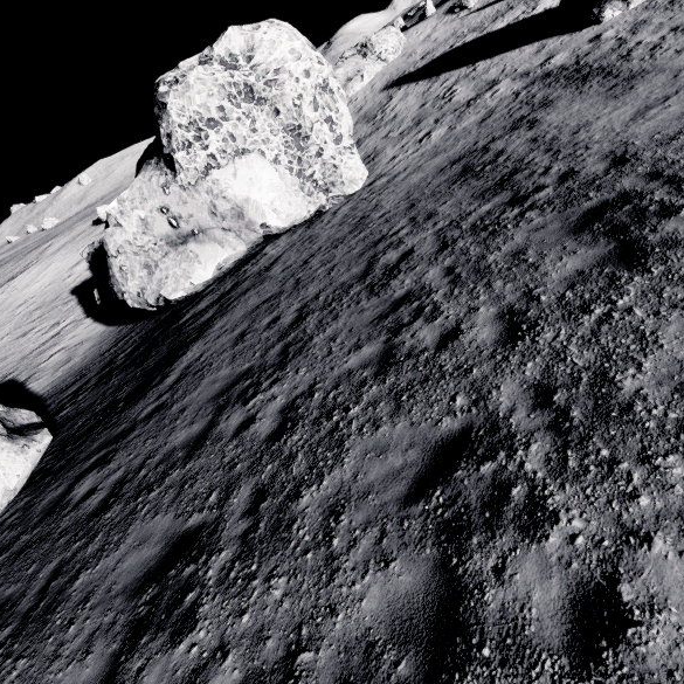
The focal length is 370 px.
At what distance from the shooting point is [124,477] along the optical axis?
7.93 m

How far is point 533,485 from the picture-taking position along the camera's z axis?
371 centimetres

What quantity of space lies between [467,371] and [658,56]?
14.9 metres

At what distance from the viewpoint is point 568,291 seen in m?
5.71

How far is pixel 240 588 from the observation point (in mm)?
4402

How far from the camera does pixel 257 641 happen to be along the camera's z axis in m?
3.81

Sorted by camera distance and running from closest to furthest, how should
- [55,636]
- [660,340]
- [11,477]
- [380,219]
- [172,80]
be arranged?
[660,340]
[55,636]
[11,477]
[380,219]
[172,80]

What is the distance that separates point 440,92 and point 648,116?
17.1 m

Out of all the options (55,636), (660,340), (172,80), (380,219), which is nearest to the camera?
(660,340)

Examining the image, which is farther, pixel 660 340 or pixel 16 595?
pixel 16 595

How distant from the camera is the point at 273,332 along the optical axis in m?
10.1

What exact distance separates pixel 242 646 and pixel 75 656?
8.81ft

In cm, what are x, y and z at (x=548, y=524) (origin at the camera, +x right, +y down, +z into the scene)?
(190, 167, 337)

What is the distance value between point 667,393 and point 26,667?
8575 mm

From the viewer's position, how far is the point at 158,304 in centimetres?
1751

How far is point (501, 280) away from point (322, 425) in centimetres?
415

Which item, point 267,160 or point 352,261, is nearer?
point 352,261

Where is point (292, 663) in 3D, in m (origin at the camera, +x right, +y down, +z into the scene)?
(-0.46, 3.02, 3.48)

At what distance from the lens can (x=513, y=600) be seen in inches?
120

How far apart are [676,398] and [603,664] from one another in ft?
8.44

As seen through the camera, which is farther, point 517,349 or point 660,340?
point 517,349

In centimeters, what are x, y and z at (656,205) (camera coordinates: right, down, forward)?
(540, -235, 634)

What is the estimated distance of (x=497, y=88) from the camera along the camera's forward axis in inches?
728
